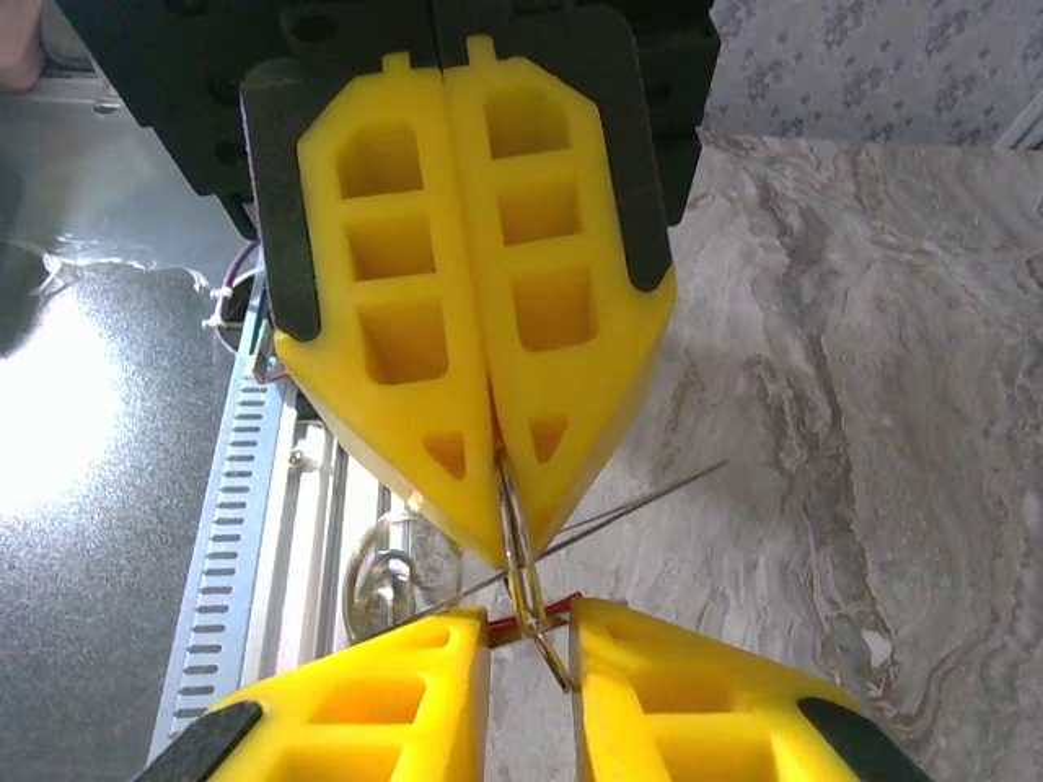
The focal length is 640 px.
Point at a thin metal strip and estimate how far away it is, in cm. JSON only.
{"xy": [207, 644], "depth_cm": 35.8}
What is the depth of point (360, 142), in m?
0.081
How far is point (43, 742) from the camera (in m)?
0.325
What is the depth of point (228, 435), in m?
0.430
